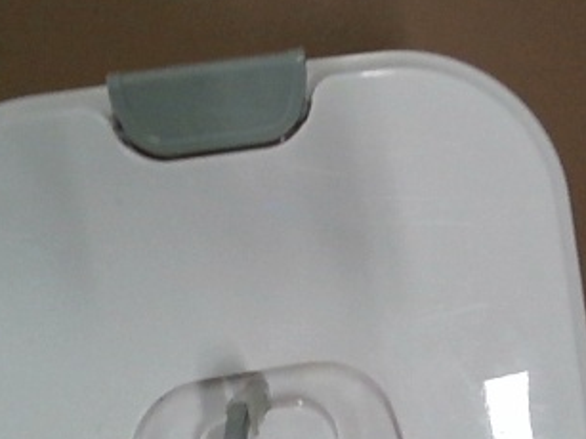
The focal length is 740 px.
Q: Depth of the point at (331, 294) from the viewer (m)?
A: Approximately 0.250 metres.
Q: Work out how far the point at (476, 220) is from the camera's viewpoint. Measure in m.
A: Approximately 0.248 metres.
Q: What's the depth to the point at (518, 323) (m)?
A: Approximately 0.249 metres.
